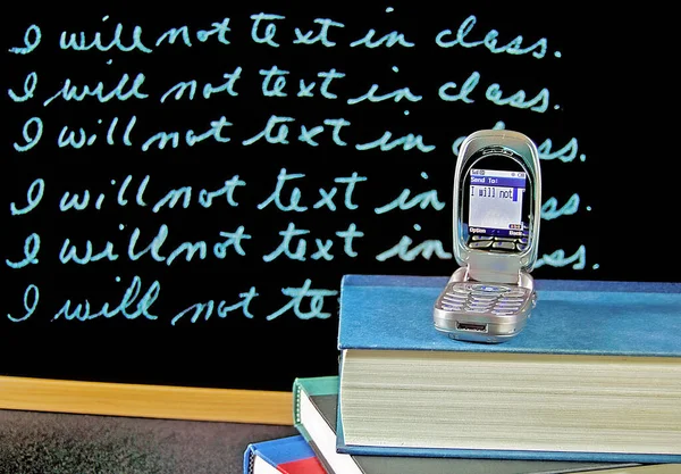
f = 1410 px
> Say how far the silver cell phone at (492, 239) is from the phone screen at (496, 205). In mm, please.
18 millimetres
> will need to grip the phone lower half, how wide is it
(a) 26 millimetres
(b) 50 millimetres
b
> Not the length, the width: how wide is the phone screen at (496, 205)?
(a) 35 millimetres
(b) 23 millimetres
a
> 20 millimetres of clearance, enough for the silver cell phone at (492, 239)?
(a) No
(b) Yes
a
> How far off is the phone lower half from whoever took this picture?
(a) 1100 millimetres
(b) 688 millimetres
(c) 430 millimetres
b
